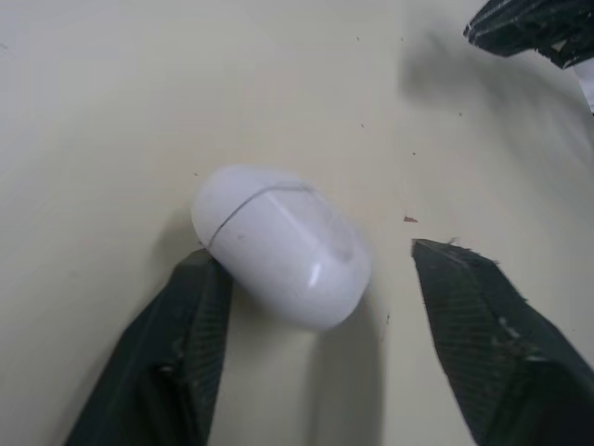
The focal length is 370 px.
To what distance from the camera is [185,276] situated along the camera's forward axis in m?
0.073

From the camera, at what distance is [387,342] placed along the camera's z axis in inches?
4.19

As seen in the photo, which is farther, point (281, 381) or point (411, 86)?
point (411, 86)

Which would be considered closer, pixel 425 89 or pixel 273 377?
pixel 273 377

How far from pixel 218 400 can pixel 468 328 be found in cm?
5.6

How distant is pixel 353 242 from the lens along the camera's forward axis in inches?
3.18

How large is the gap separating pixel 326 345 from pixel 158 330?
0.167 ft

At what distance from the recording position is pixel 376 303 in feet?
0.362

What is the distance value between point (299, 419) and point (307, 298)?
36mm

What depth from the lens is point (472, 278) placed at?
0.234ft

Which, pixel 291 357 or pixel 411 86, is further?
pixel 411 86

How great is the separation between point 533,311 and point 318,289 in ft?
0.129

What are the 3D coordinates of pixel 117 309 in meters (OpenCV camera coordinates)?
(-0.041, 0.019, 0.082)

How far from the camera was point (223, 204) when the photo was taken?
0.076 meters

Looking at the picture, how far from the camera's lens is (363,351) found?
0.337ft

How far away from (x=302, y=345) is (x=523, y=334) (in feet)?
0.175

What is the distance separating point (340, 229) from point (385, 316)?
0.043 m

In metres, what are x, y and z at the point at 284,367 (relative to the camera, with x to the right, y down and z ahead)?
(-0.003, 0.037, 0.093)

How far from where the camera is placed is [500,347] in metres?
0.061

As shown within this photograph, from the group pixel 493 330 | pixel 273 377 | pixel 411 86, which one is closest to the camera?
pixel 493 330

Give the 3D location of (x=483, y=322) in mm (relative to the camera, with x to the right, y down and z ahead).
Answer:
(34, 18, 66)

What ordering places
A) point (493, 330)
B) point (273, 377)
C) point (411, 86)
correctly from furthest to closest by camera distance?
point (411, 86) > point (273, 377) > point (493, 330)

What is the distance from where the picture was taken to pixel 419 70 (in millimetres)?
209
